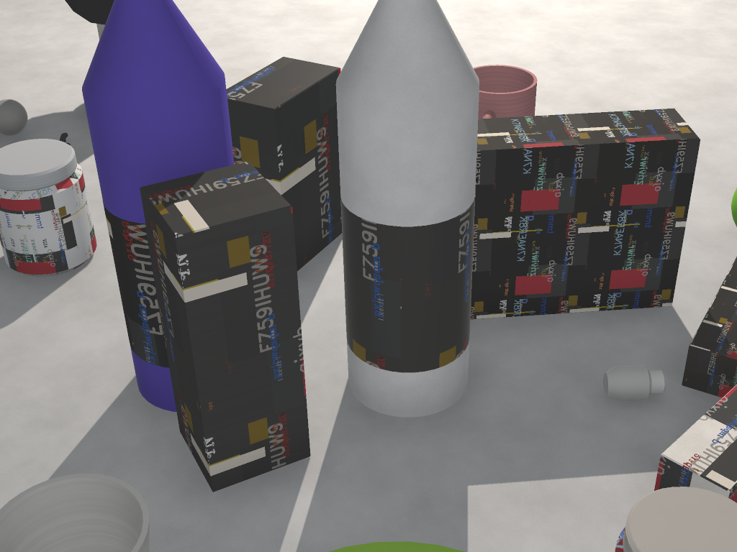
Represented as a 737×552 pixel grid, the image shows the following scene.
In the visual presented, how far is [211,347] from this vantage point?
594 millimetres

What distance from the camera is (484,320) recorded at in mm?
805

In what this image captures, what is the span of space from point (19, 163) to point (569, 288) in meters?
0.463

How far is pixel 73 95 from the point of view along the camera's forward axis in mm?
1215

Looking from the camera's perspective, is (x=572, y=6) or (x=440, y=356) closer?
(x=440, y=356)

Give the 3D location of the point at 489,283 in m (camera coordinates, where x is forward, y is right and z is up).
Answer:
(0.788, 0.094, -0.006)

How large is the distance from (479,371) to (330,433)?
0.415 feet

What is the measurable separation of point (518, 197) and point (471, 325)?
0.375 feet

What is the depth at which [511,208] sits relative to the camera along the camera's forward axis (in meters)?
0.752

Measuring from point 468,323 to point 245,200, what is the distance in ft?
0.658

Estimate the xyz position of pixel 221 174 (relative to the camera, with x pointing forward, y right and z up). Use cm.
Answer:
(60.7, -8.9, 6.1)

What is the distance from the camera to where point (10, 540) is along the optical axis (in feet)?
1.712

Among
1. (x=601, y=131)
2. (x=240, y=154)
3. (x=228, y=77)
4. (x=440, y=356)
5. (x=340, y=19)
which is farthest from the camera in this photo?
(x=340, y=19)

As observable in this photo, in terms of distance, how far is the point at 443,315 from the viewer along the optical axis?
668mm

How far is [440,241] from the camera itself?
635mm

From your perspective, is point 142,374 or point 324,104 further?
point 324,104

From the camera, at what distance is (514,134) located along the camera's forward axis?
0.747 metres
